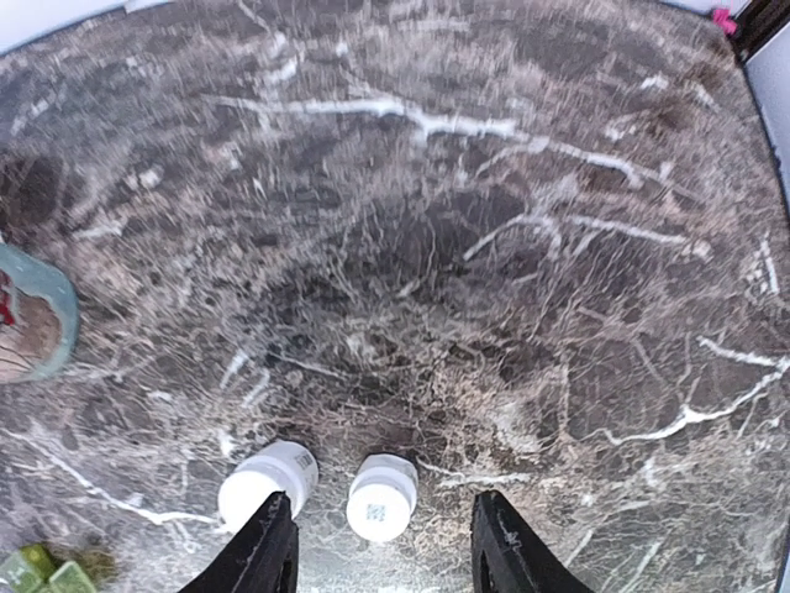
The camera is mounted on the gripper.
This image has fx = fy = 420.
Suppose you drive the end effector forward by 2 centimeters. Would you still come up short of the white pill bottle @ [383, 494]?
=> Yes
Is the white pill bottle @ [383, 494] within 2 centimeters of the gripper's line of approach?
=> No
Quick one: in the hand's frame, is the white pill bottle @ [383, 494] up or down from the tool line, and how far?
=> 4.8 centimeters down
